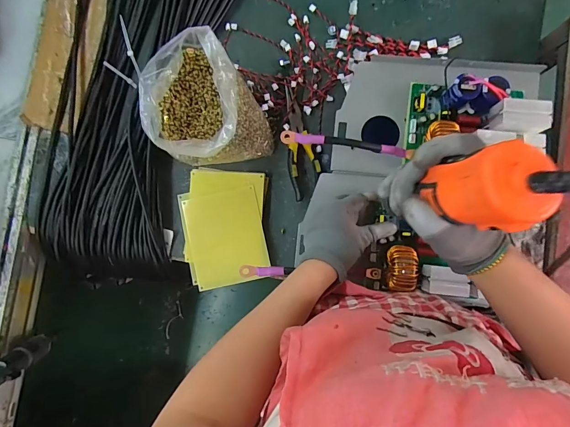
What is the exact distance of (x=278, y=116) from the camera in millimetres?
609

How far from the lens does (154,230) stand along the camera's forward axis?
0.590 metres

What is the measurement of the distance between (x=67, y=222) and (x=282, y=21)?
0.506 metres

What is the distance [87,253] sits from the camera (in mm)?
632

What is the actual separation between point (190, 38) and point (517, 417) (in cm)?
51.7

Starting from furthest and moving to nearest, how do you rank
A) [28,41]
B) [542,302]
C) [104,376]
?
1. [104,376]
2. [28,41]
3. [542,302]

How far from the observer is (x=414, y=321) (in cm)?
32.6

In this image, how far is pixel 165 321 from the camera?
1345mm

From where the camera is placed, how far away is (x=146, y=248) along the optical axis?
614 millimetres

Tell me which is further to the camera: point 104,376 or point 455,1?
point 104,376

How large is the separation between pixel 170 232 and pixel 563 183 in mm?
551

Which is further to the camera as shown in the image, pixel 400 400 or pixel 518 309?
pixel 518 309

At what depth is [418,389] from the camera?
19.6 cm

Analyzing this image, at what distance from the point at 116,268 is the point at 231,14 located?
0.491m

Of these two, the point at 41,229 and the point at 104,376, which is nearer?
the point at 41,229

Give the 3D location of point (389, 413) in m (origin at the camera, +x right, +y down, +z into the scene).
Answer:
(0.053, 0.102, 0.182)

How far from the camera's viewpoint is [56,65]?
0.630 metres

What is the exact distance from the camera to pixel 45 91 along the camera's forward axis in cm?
62.7

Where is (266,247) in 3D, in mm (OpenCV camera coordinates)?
(-30, 56, 589)

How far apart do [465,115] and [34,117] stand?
696mm

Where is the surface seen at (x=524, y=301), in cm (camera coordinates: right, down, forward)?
(20.5, 7.6, 30.6)

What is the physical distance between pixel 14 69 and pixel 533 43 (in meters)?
0.901

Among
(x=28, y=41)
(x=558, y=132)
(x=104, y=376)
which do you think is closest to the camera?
(x=558, y=132)
